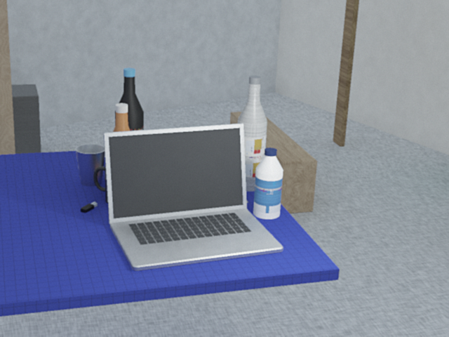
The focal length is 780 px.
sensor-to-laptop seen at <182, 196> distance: 1.86 m.
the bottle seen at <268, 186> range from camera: 1.86 m.
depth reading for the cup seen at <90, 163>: 2.01 m.
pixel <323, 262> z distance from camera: 1.69 m.
